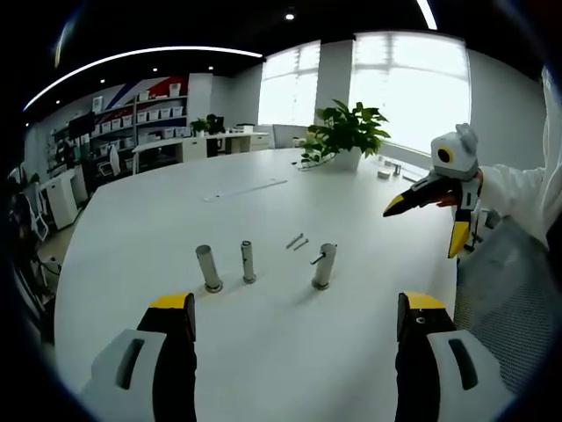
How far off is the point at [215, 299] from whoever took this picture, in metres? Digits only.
0.206

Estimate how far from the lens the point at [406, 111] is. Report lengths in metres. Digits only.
1.814

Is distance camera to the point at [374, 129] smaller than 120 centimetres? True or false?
true

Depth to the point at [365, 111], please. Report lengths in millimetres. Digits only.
746

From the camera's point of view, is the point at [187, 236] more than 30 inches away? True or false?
false

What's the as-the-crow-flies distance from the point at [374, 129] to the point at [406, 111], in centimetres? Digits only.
178.9

